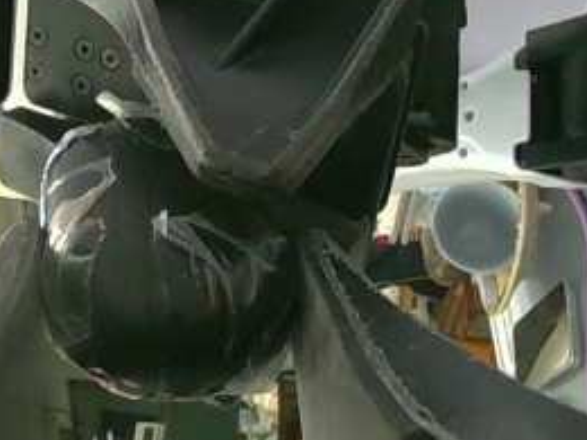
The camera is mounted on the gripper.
dist the point at <184, 204> to the point at <145, 353> (millimetres)?
Answer:
23 mm.
Check whether the point at <330, 30> lies at a greater depth than the point at <145, 353>. Answer yes or no.
Answer:
Yes.
Please identify which of the point at <134, 122> and the point at <360, 136> is nearest the camera.
Answer:
The point at <134, 122>.
I need to know which is nearer the camera, the point at <339, 382> or the point at <184, 204>.
Answer:
The point at <339, 382>.
How far would I have to move to get from the point at <330, 30> to the point at <339, 382> in a straight line (millimetres)?
Answer:
98 mm.
